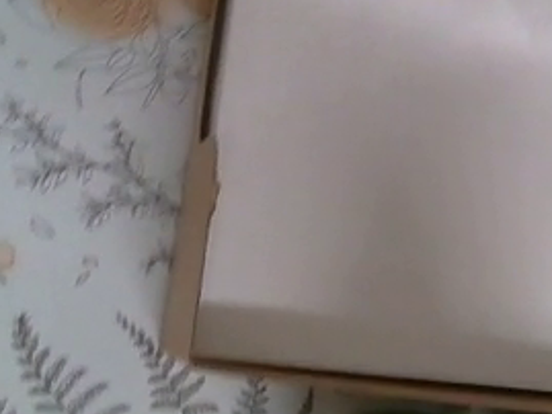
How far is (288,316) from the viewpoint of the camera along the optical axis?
235 millimetres

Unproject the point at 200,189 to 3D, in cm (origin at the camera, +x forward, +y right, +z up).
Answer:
(23.2, -2.1, 0.5)

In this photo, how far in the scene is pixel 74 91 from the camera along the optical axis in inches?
10.34

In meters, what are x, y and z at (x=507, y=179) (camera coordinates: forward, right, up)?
(0.258, 0.077, 0.009)

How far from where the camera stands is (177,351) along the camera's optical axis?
23.1 cm

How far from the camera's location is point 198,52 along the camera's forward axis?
10.81 inches

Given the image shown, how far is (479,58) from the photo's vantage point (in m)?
0.260

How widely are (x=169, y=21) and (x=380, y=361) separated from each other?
13.2cm

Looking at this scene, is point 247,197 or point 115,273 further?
point 115,273

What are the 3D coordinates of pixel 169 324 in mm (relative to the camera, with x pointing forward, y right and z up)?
(247, -32, -36)

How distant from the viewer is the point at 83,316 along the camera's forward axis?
0.257 metres

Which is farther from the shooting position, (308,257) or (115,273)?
(115,273)

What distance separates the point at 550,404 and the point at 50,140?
0.581 ft

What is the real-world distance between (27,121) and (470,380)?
16.0 centimetres

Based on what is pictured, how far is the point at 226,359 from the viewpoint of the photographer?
231mm

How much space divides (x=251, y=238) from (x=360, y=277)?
3.5 cm

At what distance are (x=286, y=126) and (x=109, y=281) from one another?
0.076 meters

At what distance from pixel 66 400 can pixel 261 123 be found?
0.341ft

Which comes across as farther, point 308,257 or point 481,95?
point 481,95

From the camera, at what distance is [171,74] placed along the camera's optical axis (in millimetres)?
272

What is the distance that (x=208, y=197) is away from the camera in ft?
0.727
